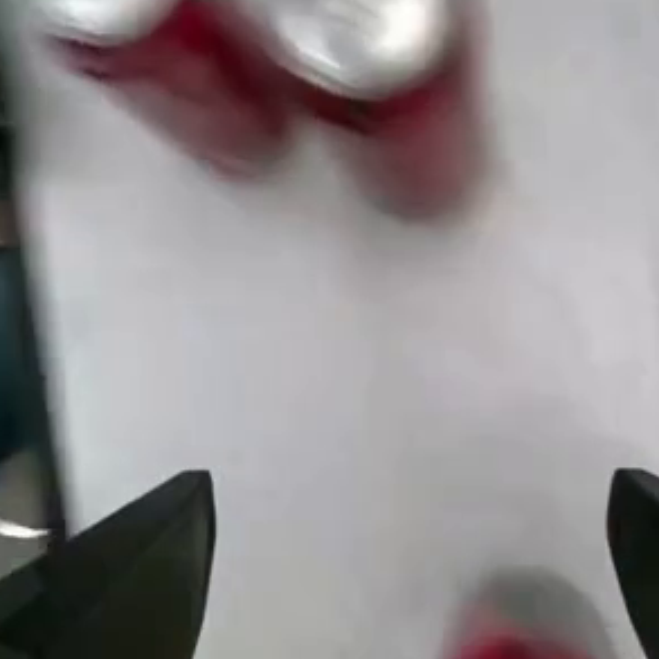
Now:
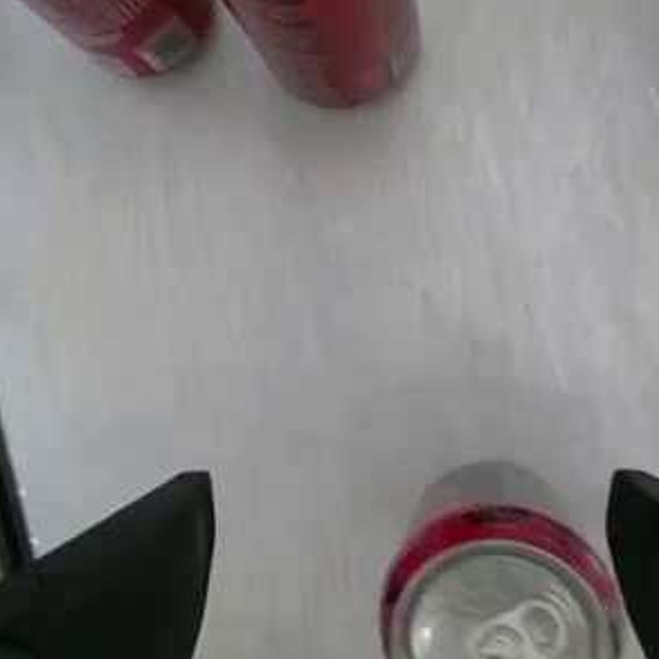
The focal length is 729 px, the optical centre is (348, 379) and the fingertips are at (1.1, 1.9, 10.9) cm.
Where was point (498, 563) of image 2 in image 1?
out of view
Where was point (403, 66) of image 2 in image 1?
[474, 184]
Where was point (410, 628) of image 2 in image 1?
out of view
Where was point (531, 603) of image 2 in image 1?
out of view
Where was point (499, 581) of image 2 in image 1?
out of view
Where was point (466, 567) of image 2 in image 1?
out of view
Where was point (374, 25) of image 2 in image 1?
[449, 158]
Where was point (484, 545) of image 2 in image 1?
out of view
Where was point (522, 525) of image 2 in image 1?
out of view
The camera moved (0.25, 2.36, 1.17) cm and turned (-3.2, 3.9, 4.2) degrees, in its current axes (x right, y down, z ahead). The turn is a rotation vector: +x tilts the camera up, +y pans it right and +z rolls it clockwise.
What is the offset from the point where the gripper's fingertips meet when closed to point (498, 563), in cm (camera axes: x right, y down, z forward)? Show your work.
In image 1: out of view, so can't triangulate
Estimated depth ≈ 19.5 cm
Right of the camera = (x − centre x) × depth / focal length = (498 − 348) × 19.5 / 729 = 4.0 cm
Down from the camera = (y − centre y) × depth / focal length = (563 − 379) × 19.5 / 729 = 4.9 cm
Offset = (right, down, depth) − fingertips = (4.0, 4.9, 19.5) − (1.1, 1.9, 10.9) = (2.9, 3.0, 8.6) cm
Between the fingers? no
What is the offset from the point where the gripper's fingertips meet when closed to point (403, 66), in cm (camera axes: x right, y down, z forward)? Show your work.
In image 1: (474, 184)
Lens distortion: small
Without the rotation = (474, 184) rotated by (3.2, -3.9, -4.2) degrees = (409, 135)
Disparity in y = 135 − 66 = 69 px
Pixels from centre = 135 − 379 = -244 px
Depth = (focal length × move down − pixels from centre × move ahead) / disparity = (729 × 2.36 − (-244) × 1.17) / 69 = (1720.44 − (-285.48)) / 69 = 2005.92 / 69 = 29.1 cm
Right of the camera = (x − centre x) × depth / focal length = (403 − 348) × 29.1 / 729 = 2.2 cm
Down from the camera = (y − centre y) × depth / focal length = (66 − 379) × 29.1 / 729 = -12.5 cm
Offset = (right, down, depth) − fingertips = (2.2, -12.5, 29.1) − (1.1, 1.9, 10.9) = (1.1, -14.4, 18.2) cm
Between the fingers? no
